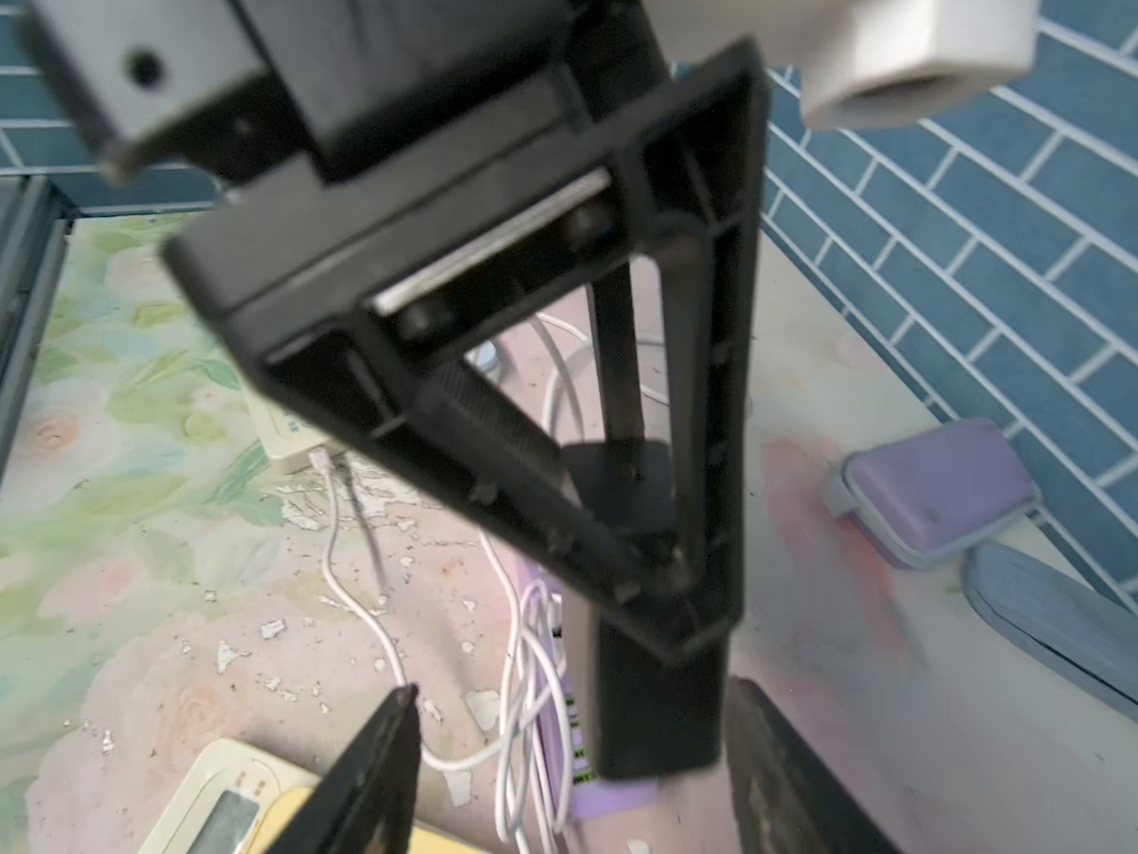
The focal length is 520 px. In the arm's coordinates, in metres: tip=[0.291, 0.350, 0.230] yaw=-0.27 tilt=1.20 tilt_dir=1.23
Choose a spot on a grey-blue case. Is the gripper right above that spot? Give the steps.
Grey-blue case: pixel (1093, 650)
Going straight down, the gripper lands at: (485, 833)
Error right in the picture ≈ 0.385 m
Error up in the picture ≈ 0.094 m
Picture right, in the arm's axes = (cos(yaw), sin(yaw)) = (cos(-0.27), sin(-0.27)) = (0.964, -0.267)
Picture up, in the arm's axes = (-sin(yaw), cos(yaw)) = (0.267, 0.964)
Move = error right × picture right + error up × picture up = 0.385 × (0.964, -0.267) + 0.094 × (0.267, 0.964) = (0.396, -0.012) m
Target = tip + move = (0.291, 0.350) + (0.396, -0.012) = (0.687, 0.338) m
Length of the move = √(0.396² + (-0.012)²) = 0.396 m
Lined up (within 0.02 m)? 0.396 ≥ 0.02, so no
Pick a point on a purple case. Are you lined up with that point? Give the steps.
Purple case: pixel (934, 481)
Going straight down, the gripper lands at: (485, 833)
Error right in the picture ≈ 0.302 m
Error up in the picture ≈ 0.194 m
Picture right, in the arm's axes = (cos(yaw), sin(yaw)) = (cos(-0.27), sin(-0.27)) = (0.964, -0.267)
Picture up, in the arm's axes = (-sin(yaw), cos(yaw)) = (0.267, 0.964)
Move = error right × picture right + error up × picture up = 0.302 × (0.964, -0.267) + 0.194 × (0.267, 0.964) = (0.343, 0.106) m
Target = tip + move = (0.291, 0.350) + (0.343, 0.106) = (0.634, 0.456) m
Length of the move = √(0.343² + 0.106²) = 0.359 m
Lined up (within 0.02 m)? 0.359 ≥ 0.02, so no
